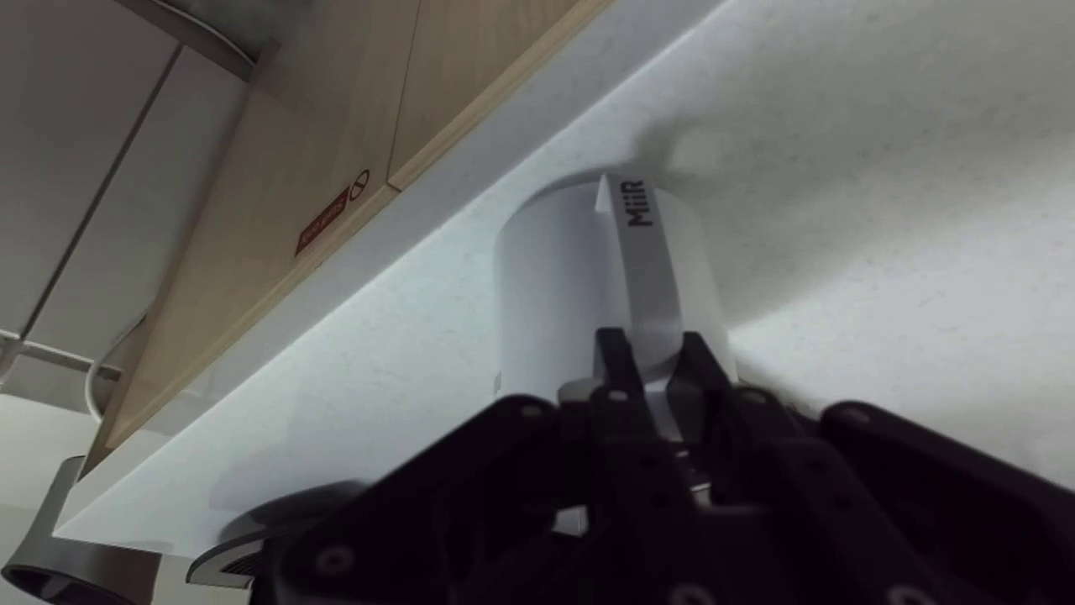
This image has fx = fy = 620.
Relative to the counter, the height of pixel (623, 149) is 0.0 cm.
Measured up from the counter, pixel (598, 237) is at 3.7 cm.
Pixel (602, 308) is 6.4 cm above the counter.
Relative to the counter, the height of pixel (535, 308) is 5.5 cm.
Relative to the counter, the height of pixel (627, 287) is 6.7 cm.
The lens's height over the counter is 16.9 cm.
